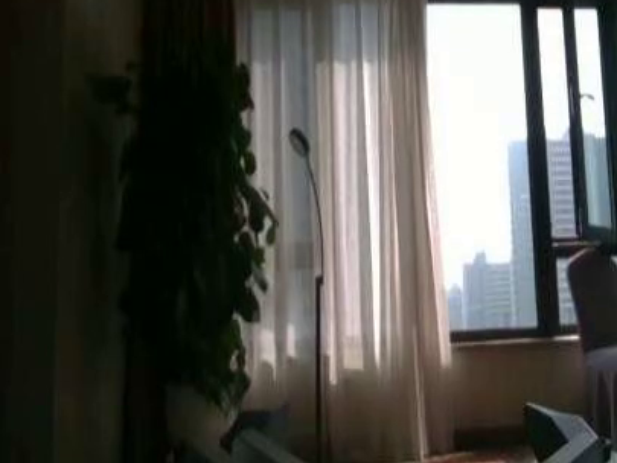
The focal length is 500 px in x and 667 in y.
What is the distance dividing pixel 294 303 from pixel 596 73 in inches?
95.05

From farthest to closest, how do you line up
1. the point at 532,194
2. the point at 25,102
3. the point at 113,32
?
the point at 532,194, the point at 113,32, the point at 25,102

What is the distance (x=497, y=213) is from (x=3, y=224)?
2666 millimetres

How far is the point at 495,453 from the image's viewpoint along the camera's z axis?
2.73 metres

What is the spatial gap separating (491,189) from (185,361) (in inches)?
83.87

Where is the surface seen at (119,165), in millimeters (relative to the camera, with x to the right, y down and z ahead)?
(-928, -246, 2661)

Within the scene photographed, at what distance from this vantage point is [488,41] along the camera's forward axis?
3362mm

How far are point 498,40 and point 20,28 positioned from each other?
2761 millimetres

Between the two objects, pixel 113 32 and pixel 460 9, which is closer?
pixel 113 32

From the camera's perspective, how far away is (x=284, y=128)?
314.4 cm

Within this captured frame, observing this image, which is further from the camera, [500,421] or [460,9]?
[460,9]

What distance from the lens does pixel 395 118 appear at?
307.5 cm

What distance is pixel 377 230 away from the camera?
117.77 inches

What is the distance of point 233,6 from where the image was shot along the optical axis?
123.63 inches

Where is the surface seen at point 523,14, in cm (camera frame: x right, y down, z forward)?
(152.4, -116.1, 337.6)

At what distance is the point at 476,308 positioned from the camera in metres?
3.13

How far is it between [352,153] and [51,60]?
5.206ft

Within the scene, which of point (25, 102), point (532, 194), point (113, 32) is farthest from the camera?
point (532, 194)

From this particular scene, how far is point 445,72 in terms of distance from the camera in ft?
10.97

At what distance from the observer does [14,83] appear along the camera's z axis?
7.142 feet

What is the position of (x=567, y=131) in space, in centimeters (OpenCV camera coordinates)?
(179.9, -52.6, 324.8)

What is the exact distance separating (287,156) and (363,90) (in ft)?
1.88

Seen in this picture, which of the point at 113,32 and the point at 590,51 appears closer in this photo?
the point at 113,32
